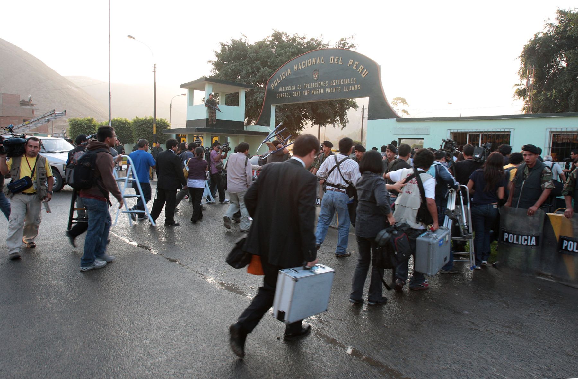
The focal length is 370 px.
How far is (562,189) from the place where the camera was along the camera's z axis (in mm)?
6020

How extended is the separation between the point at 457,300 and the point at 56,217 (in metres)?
8.23

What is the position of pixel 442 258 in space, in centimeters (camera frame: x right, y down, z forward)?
(187, 84, 453)

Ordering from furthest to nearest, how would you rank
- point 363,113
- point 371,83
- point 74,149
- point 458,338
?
point 363,113, point 371,83, point 74,149, point 458,338

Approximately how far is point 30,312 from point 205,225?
4520 millimetres

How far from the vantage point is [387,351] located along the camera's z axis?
10.6 feet

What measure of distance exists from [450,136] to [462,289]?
12277mm

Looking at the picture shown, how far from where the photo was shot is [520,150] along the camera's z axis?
1396cm

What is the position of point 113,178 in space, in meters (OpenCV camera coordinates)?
(-2.29, -0.15, 4.84)

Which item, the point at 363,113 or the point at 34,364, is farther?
the point at 363,113

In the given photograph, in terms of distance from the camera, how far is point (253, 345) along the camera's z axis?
3.26 meters

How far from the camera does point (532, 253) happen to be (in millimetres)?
5434

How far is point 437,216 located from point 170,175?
5.53m

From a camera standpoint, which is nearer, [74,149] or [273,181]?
[273,181]

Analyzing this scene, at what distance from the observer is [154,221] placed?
26.2 feet

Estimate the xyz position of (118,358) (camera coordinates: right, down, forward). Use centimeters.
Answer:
(-138, 136, 300)

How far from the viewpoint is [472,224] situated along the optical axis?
563cm

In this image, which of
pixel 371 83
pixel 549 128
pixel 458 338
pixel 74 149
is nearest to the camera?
pixel 458 338

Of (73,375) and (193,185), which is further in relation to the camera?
(193,185)

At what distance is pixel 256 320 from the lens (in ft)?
9.87

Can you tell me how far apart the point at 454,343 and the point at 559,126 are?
1306 cm

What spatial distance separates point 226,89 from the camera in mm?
25438

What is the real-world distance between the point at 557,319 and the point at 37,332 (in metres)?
5.23
